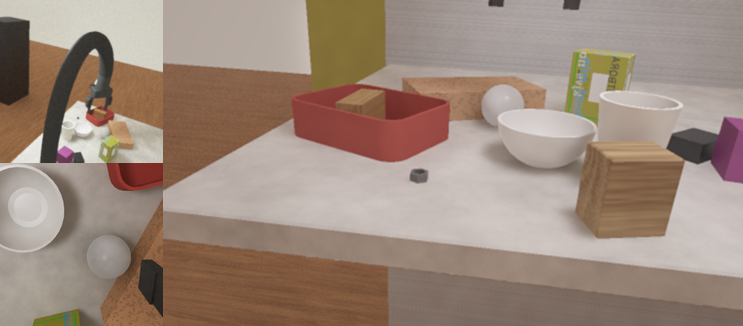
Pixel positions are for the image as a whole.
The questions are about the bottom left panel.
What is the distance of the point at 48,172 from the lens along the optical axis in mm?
246

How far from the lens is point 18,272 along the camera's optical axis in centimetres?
28.3

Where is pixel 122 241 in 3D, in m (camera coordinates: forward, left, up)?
(0.241, -0.051, 0.004)

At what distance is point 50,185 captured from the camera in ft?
0.737

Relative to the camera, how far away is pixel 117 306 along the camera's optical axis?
259 millimetres

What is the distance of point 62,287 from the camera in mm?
294

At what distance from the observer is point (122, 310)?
0.858ft

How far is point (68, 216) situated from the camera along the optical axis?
26.4 centimetres

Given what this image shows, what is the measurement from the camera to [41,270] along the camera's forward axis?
0.284 metres

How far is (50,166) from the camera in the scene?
244 mm
